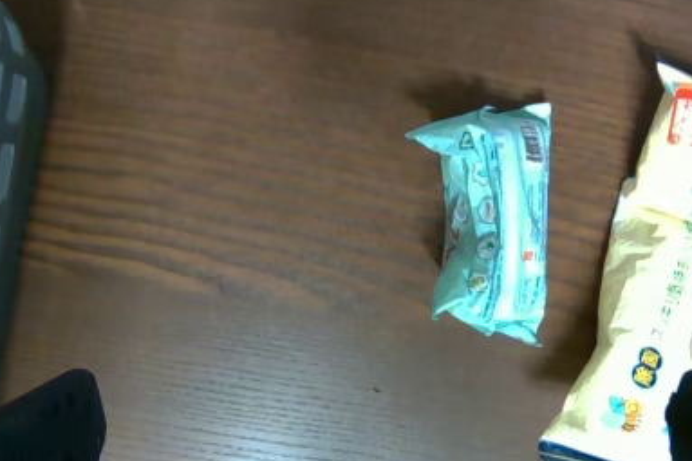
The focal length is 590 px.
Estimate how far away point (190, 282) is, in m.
0.311
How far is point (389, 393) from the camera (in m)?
0.313
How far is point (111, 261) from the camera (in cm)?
30.9
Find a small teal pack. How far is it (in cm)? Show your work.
Pixel: (490, 143)
Edges: (478, 111), (478, 328)
Span in the image = 328 - 111 = 217 px
Physical span ≈ 10.6 cm
Depth = focal length × physical span / span in the image = 590 × 10.6 / 217 = 28.8 cm
